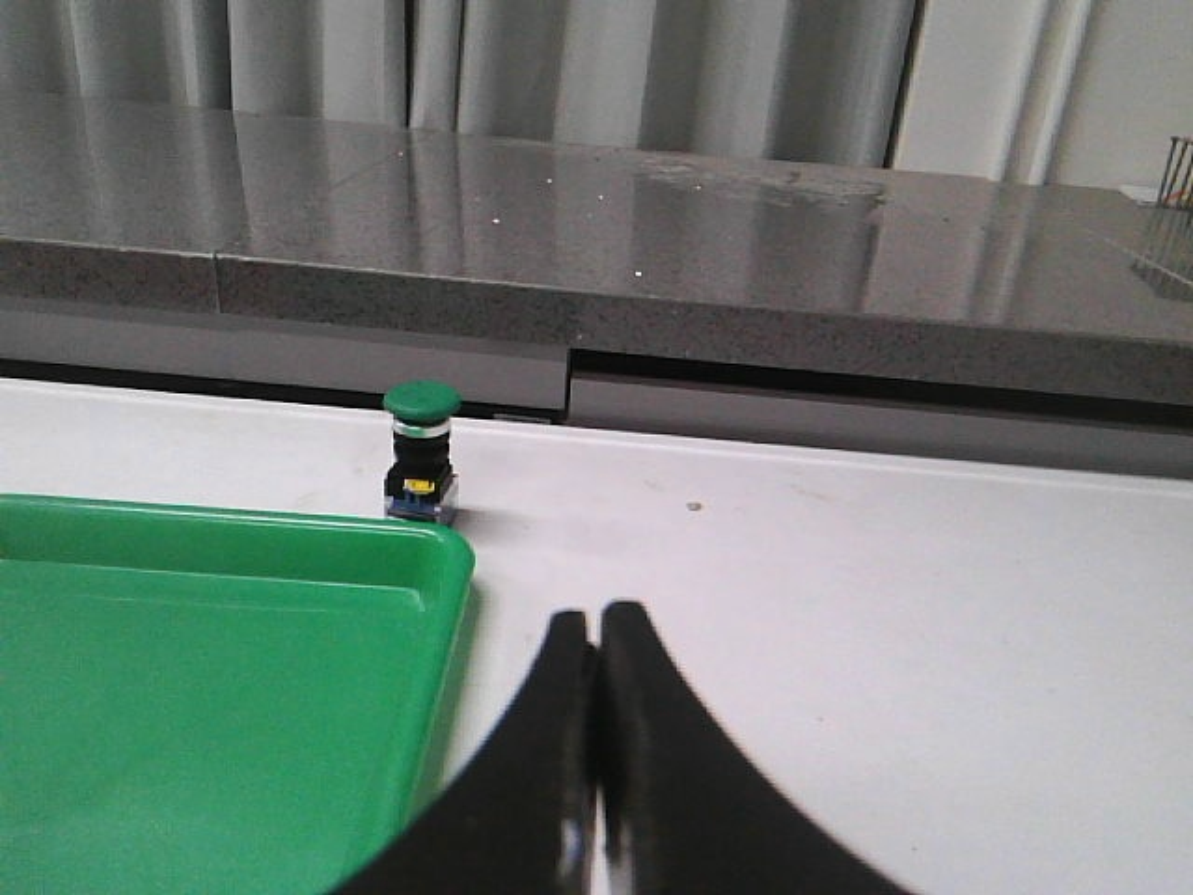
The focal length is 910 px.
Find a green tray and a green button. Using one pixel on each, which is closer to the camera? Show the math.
Green tray: pixel (220, 675), depth ≈ 38.6 cm
Green button: pixel (424, 399), depth ≈ 46.8 cm
Depths: 38.6 < 46.8
Closer: green tray
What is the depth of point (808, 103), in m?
1.167
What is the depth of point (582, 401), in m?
0.623
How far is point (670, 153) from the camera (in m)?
1.117
